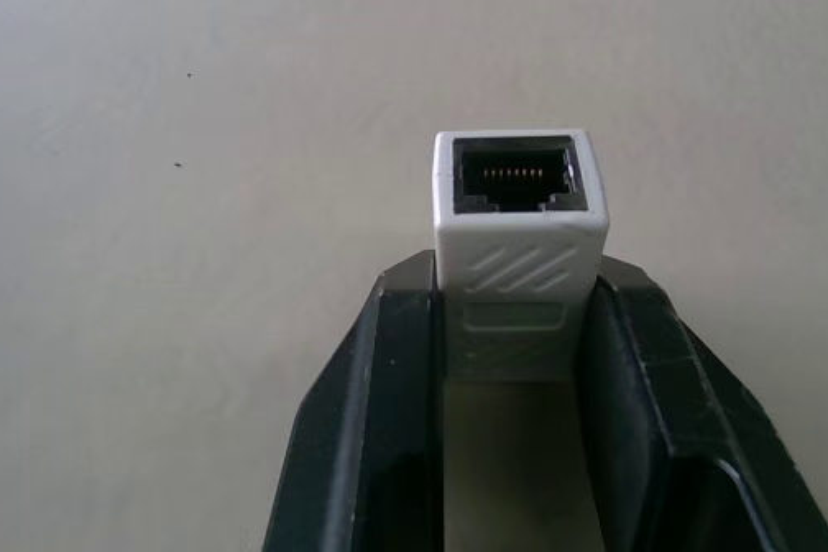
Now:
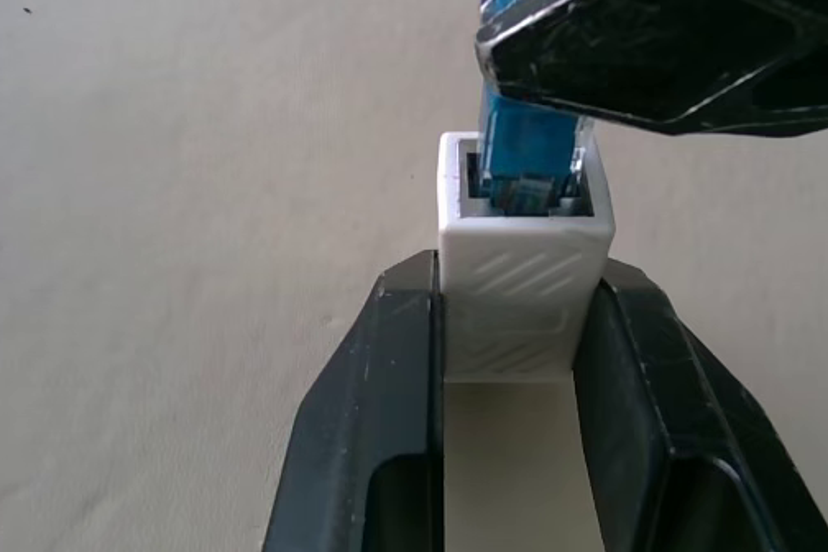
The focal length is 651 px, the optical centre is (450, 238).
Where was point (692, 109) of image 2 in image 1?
moved
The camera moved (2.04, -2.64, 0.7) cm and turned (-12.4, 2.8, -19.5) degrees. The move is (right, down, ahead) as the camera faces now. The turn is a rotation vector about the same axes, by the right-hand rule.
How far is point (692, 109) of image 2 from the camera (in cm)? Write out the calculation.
In image 1: it moved, so can't triangulate
Depth by eye ≈ 6.3 cm
